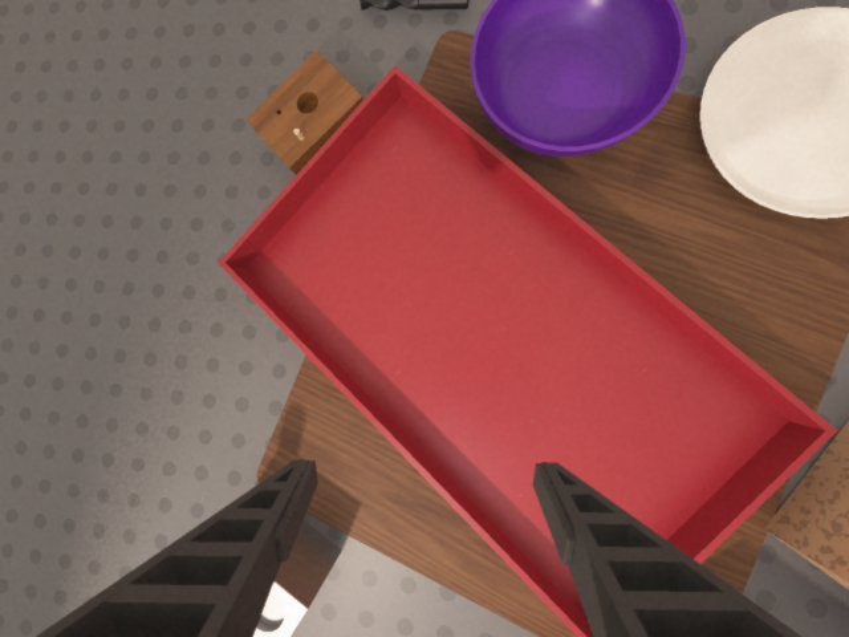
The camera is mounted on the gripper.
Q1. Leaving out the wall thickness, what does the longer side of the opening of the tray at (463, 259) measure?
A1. 35.9 centimeters.

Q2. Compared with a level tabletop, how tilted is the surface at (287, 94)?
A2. 0°.

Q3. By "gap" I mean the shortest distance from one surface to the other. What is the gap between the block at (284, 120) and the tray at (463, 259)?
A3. 0.4 centimeters.

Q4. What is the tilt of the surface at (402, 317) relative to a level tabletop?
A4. 0°.

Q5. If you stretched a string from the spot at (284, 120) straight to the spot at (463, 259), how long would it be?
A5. 17.3 centimeters.

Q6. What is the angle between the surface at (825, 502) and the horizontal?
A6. 90°.

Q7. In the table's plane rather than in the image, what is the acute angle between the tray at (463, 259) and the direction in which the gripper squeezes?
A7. 43°.

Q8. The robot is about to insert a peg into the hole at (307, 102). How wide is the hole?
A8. 1.7 centimeters.

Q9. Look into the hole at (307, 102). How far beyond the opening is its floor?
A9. 1.0 centimeters.

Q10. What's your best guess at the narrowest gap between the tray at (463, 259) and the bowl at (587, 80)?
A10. 0.9 centimeters.

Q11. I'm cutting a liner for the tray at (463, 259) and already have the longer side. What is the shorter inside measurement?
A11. 18.8 centimeters.

